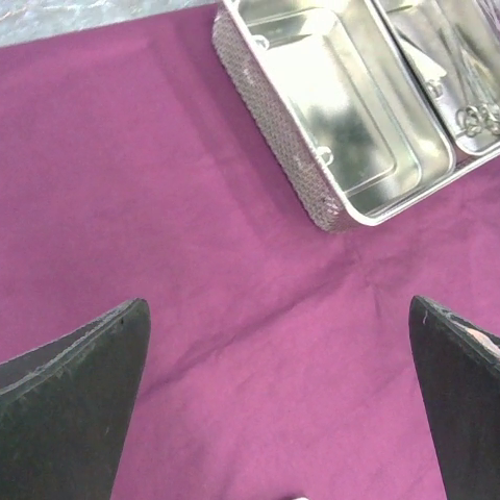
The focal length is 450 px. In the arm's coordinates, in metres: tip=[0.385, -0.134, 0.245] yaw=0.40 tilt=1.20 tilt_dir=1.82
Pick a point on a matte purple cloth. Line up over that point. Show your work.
Matte purple cloth: at (63, 184)
Spot straight below the gripper: (176, 354)
Error right in the image ~ -0.096 m
Error up in the image ~ 0.129 m
Image right, in the arm's axes = (cos(yaw), sin(yaw)) = (cos(0.40), sin(0.40)) = (0.921, 0.389)
Image up, in the arm's axes = (-sin(yaw), cos(yaw)) = (-0.389, 0.921)
Move = error right * image right + error up * image up = -0.096 * (0.921, 0.389) + 0.129 * (-0.389, 0.921) = (-0.139, 0.081) m
New position = tip + move = (0.385, -0.134) + (-0.139, 0.081) = (0.246, -0.053) m
Distance to move = sqrt((-0.139)**2 + 0.081**2) = 0.161 m
Lined up to begin with (within 0.02 m)? 0.161 >= 0.02, so no
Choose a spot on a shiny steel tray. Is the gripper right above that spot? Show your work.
Shiny steel tray: at (307, 51)
Spot straight below the gripper: (176, 354)
Error right in the image ~ 0.116 m
Error up in the image ~ 0.313 m
Image right, in the arm's axes = (cos(yaw), sin(yaw)) = (cos(0.40), sin(0.40)) = (0.921, 0.389)
Image up, in the arm's axes = (-sin(yaw), cos(yaw)) = (-0.389, 0.921)
Move = error right * image right + error up * image up = 0.116 * (0.921, 0.389) + 0.313 * (-0.389, 0.921) = (-0.015, 0.333) m
New position = tip + move = (0.385, -0.134) + (-0.015, 0.333) = (0.370, 0.199) m
Distance to move = sqrt((-0.015)**2 + 0.333**2) = 0.333 m
Lined up (within 0.02 m)? 0.333 >= 0.02, so no
